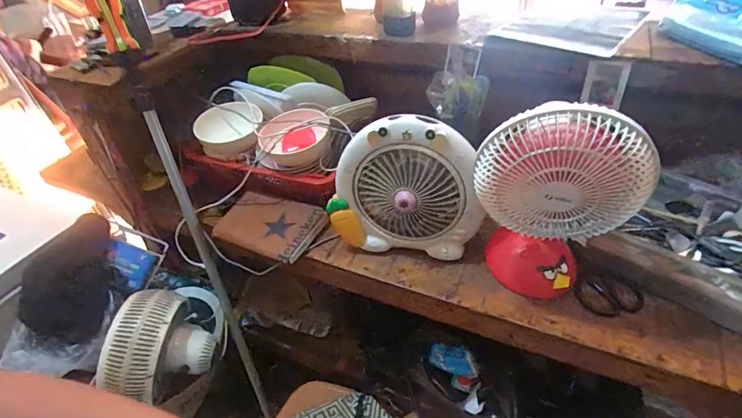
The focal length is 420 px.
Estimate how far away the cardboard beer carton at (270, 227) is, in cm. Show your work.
Edges: (212, 234), (328, 218)
Actual size ~ 23.8 cm
Size in the image = sqrt((328 - 212)**2 + (234 - 218)**2) = 117 px
Distance = focal length * actual size / size in the image = 420 * 23.8 / 117 = 85.4 cm
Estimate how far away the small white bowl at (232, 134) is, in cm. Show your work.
Edges: (194, 121), (262, 121)
Actual size ~ 15.1 cm
Size in the image = 262 - 194 = 68 px
Distance = focal length * actual size / size in the image = 420 * 15.1 / 68 = 93.3 cm
